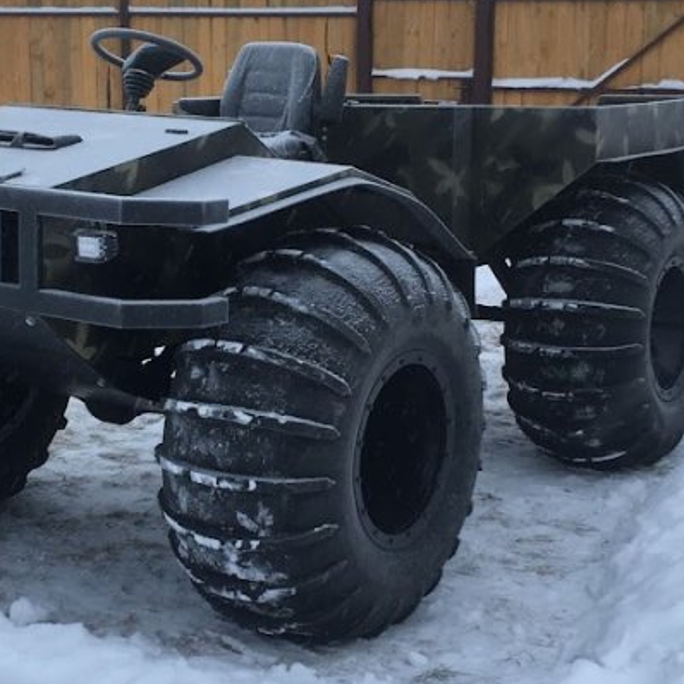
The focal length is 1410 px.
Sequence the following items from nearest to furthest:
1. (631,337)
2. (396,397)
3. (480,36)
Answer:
(396,397), (631,337), (480,36)

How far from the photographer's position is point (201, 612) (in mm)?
3944

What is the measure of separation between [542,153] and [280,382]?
1.99m

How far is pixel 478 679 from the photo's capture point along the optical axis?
11.8 ft

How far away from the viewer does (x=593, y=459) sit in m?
5.28

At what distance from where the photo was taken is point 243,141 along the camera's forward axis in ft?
12.3

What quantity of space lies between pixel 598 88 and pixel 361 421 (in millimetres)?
11196

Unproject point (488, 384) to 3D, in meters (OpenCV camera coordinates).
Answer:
(0.71, 0.20, 6.86)

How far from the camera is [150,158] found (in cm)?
333

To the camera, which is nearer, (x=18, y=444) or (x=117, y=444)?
(x=18, y=444)

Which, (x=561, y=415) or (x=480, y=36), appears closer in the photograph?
(x=561, y=415)

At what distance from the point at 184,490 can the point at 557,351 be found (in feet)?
7.04

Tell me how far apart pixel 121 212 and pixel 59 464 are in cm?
260

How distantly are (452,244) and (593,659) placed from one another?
1.29 m

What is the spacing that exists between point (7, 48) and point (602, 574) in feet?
39.6

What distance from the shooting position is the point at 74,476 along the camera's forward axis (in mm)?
5294

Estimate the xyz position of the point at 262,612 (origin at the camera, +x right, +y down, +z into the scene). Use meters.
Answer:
(-0.19, 0.65, 3.41)

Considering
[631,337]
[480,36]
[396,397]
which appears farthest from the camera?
[480,36]

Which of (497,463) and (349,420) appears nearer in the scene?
(349,420)

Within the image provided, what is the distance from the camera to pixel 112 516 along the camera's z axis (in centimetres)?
482

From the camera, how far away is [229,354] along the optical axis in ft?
10.8

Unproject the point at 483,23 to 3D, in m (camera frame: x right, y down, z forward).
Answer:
(1.41, -3.17, 14.01)

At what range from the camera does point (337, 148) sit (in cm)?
510
